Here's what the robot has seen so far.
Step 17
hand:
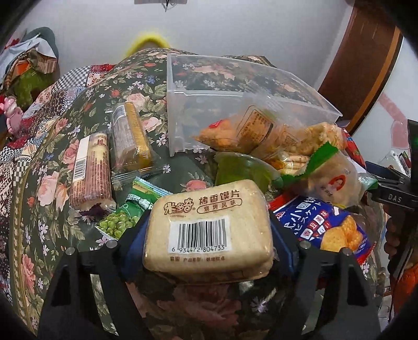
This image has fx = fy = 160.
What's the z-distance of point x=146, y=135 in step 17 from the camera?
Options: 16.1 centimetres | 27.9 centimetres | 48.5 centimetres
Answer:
16.1 centimetres
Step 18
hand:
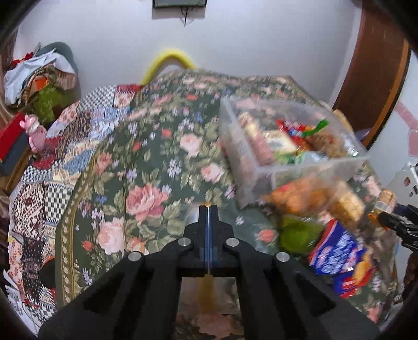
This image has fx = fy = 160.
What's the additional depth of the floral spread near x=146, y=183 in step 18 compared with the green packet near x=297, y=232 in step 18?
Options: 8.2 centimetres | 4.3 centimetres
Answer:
8.2 centimetres
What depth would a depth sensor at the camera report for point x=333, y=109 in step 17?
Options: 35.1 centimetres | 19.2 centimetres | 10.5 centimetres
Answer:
19.2 centimetres
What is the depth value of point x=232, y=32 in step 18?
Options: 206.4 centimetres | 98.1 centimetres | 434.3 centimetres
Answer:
98.1 centimetres
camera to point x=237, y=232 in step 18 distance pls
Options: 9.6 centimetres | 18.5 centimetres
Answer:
18.5 centimetres
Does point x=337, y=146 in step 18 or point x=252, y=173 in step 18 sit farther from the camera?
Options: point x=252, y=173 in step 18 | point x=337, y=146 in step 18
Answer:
point x=337, y=146 in step 18
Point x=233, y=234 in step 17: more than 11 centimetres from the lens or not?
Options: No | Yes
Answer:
No
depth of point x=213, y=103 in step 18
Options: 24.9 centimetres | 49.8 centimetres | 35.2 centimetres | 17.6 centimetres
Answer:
35.2 centimetres
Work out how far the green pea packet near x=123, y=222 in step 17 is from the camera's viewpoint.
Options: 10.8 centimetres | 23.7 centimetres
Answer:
10.8 centimetres
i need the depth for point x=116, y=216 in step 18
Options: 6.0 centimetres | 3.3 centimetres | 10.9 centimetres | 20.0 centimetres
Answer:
20.0 centimetres
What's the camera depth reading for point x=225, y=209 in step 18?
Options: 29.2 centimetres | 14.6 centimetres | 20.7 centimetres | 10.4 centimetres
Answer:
20.7 centimetres
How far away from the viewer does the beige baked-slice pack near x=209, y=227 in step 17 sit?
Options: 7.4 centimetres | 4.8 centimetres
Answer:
7.4 centimetres
